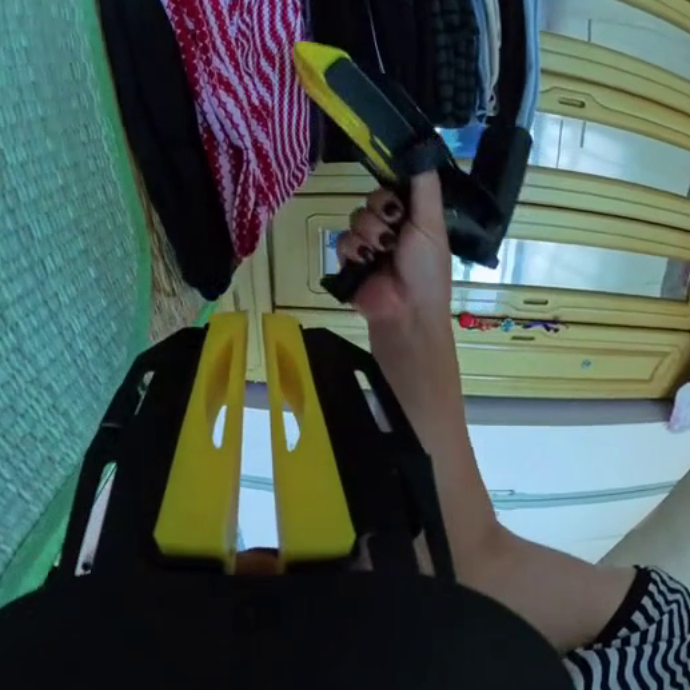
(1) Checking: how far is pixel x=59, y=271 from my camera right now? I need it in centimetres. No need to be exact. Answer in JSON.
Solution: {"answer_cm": 18}
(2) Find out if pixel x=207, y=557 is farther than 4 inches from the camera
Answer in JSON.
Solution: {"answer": false}
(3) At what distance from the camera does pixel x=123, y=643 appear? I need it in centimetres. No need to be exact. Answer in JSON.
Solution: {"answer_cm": 4}
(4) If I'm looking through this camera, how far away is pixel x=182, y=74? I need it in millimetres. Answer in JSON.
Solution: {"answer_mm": 239}
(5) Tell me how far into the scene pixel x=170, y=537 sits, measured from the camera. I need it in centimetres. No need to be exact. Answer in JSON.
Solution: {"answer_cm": 6}
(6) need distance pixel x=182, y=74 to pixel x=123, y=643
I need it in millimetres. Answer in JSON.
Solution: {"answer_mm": 348}
